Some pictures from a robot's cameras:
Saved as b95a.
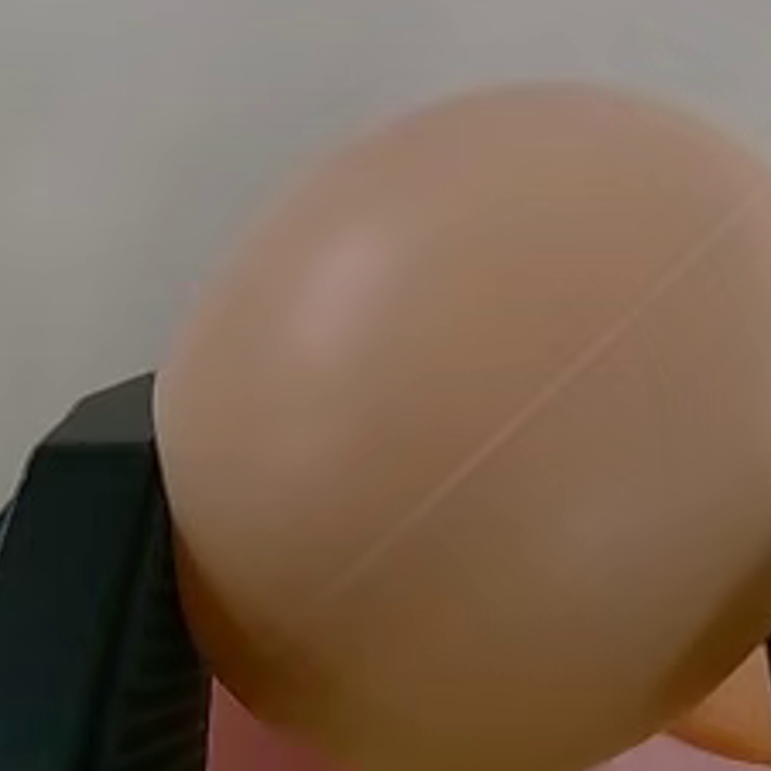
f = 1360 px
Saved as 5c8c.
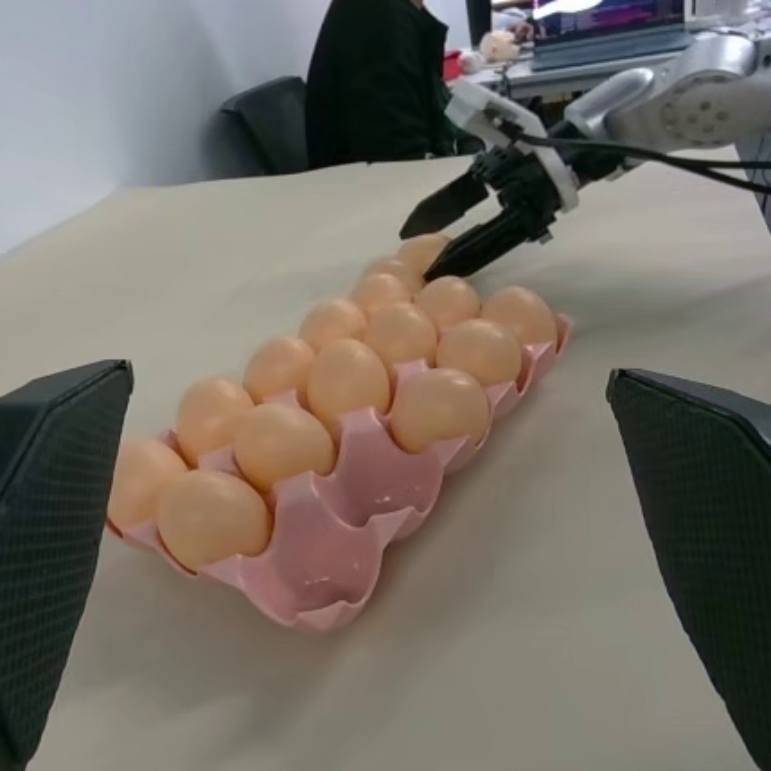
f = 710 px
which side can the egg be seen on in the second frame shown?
Left.

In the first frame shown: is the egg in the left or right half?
Right.

